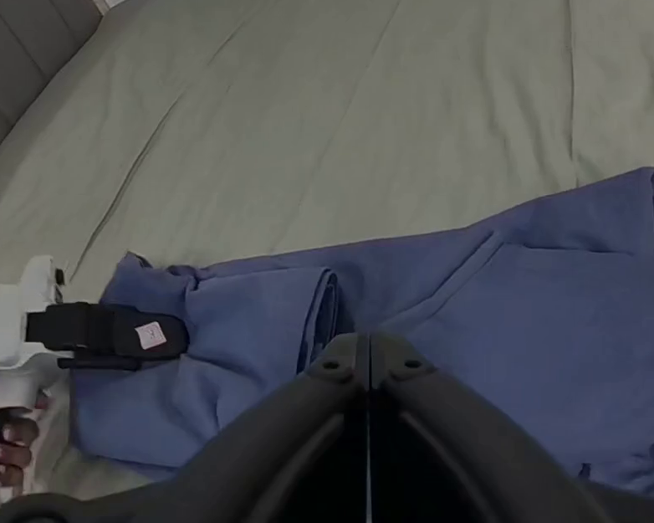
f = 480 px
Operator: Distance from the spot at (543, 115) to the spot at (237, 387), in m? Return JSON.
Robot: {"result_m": 0.317}
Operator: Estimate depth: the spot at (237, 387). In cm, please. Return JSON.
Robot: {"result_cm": 32.3}
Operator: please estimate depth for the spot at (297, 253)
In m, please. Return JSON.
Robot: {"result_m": 0.372}
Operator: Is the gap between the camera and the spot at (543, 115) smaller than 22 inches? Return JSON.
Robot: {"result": true}
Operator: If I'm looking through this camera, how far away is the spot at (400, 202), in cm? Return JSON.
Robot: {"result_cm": 36.6}
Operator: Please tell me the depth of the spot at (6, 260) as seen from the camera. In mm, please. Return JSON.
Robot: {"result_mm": 558}
